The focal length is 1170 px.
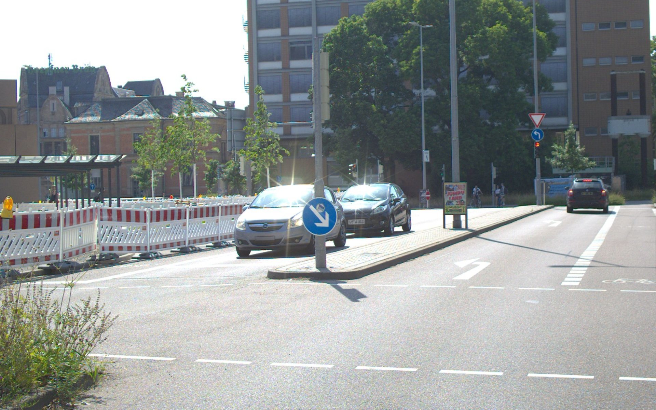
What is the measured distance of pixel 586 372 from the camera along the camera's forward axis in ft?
30.7

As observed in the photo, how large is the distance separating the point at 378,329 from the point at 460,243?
1454 cm

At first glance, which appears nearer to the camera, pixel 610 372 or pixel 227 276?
pixel 610 372

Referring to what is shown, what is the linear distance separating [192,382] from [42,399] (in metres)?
1.62

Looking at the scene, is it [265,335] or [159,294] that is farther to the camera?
[159,294]

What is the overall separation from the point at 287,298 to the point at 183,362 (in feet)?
17.7

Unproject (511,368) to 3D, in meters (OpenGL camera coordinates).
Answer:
(1.53, -1.37, -9.66)

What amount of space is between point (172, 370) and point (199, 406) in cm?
145

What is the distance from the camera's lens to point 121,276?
20217 mm

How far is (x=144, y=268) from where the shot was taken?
21.7 metres

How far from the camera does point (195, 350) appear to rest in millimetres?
10512

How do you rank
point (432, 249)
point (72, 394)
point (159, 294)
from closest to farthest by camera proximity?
point (72, 394) < point (159, 294) < point (432, 249)

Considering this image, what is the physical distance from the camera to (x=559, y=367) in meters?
9.64

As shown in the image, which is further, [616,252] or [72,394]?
[616,252]

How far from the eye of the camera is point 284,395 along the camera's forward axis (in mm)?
8565

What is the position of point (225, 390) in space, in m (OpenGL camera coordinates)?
(-0.73, -1.37, -8.54)

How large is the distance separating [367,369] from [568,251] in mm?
15464

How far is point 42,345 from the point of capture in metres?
7.94

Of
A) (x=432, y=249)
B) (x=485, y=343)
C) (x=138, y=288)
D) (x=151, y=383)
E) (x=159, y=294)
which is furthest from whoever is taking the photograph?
(x=432, y=249)

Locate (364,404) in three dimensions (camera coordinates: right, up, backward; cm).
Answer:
(27, -139, -806)

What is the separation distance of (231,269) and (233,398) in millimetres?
12660

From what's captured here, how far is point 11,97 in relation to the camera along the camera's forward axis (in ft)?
205

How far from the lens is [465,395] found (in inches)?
330
